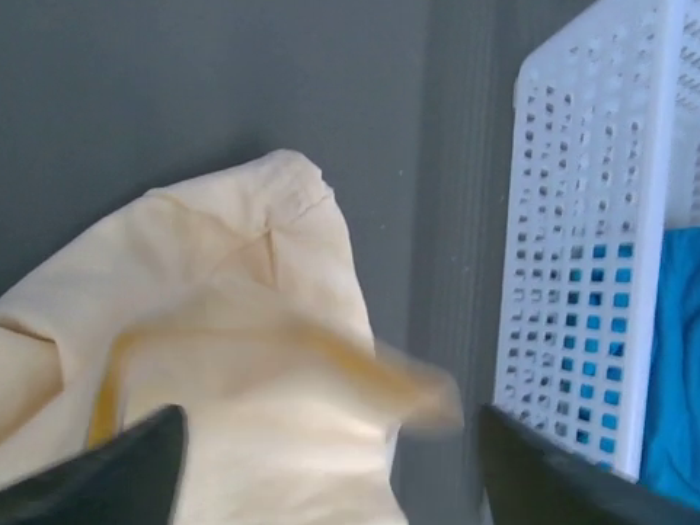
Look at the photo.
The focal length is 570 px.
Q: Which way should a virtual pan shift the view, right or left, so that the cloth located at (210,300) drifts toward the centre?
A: left
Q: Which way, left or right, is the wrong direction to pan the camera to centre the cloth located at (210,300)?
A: right
